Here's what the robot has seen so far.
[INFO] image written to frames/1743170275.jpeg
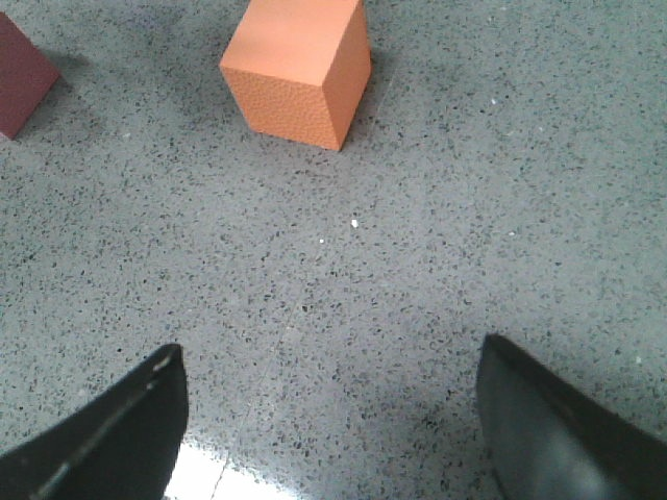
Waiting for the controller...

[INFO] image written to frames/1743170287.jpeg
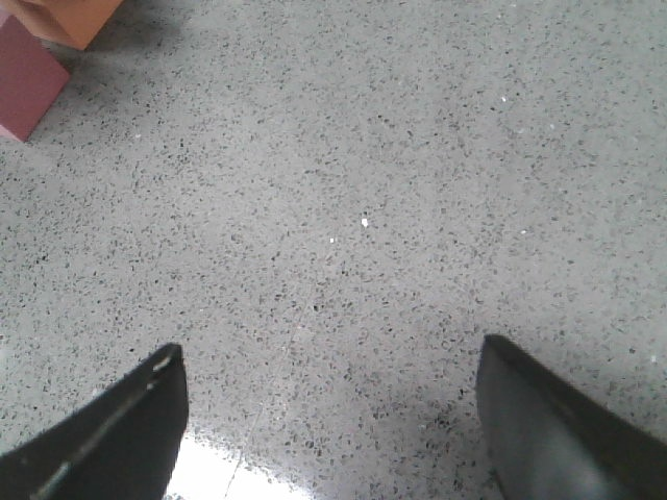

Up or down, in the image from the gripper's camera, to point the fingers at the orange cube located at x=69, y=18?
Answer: up
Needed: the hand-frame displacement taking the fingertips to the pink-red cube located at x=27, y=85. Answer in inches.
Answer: 8.1 to the left, then 1.8 up, then 10.1 forward
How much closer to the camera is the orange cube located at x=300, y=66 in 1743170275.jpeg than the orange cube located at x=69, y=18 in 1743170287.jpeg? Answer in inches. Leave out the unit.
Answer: 3.8
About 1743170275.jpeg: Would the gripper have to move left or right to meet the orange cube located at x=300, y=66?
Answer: left
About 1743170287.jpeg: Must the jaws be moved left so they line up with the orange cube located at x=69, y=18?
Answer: Yes
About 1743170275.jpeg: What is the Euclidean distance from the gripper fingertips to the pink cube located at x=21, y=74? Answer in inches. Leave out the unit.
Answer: 13.2
